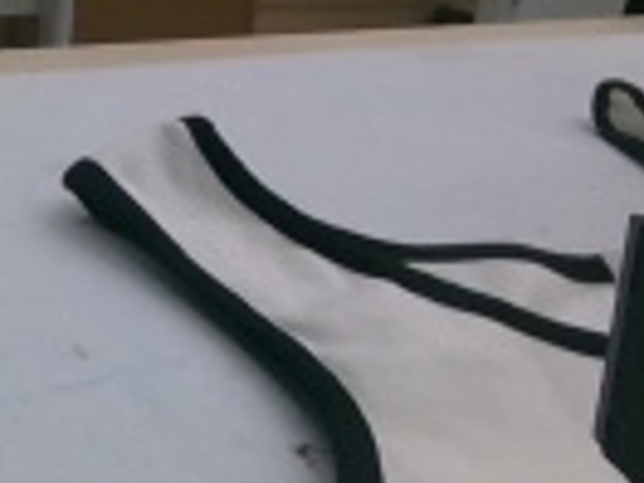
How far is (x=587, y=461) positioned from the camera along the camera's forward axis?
242 mm

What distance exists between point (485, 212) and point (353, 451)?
0.16 m

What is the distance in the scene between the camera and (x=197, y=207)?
0.33 metres

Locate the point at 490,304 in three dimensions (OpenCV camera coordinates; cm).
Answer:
(4.4, 1.7, 29.7)

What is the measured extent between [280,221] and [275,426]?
10.2 centimetres

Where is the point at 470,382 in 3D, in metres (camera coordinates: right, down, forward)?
(0.034, 0.034, 0.263)

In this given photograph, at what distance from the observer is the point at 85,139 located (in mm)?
363

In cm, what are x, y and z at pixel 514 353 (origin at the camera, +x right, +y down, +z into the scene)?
(4.7, 2.9, 28.0)

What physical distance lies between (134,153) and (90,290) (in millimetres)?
98

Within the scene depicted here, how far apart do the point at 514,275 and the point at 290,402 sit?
106mm

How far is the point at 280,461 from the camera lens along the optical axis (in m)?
0.22

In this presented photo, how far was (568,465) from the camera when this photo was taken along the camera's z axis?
239mm

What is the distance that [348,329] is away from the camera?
0.27 meters

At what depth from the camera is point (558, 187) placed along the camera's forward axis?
398 millimetres

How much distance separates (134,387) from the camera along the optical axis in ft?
0.76

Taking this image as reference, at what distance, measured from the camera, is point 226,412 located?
0.758ft

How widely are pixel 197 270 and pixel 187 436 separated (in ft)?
0.22

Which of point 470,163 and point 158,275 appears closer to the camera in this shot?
point 158,275

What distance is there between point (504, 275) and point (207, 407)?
0.395 feet
